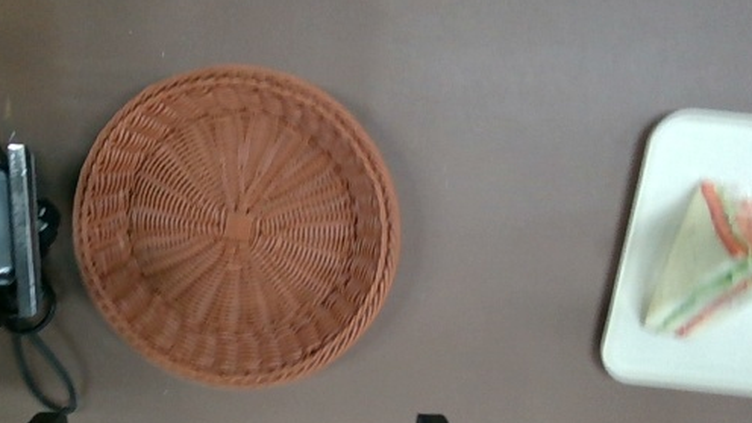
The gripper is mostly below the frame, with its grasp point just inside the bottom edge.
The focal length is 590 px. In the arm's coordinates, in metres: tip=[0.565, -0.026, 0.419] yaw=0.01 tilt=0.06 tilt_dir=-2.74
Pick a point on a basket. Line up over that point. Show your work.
Basket: pixel (237, 225)
Where the gripper would land: (299, 208)
Offset right in the picture ≈ -0.059 m
Offset up in the picture ≈ -0.015 m
Picture right, in the arm's axes = (cos(yaw), sin(yaw)) = (cos(0.01), sin(0.01)) = (1.000, 0.010)
Picture up, in the arm's axes = (-sin(yaw), cos(yaw)) = (-0.010, 1.000)
Move = offset right · picture right + offset up · picture up = -0.059 · (1.000, 0.010) + (-0.015) · (-0.010, 1.000) = (-0.059, -0.016) m
New position = tip + move = (0.565, -0.026) + (-0.059, -0.016) = (0.506, -0.042) m
Length of the move = √((-0.059)² + (-0.016)²) = 0.061 m
Lined up before the move (within 0.02 m)? 0.061 ≥ 0.02, so no
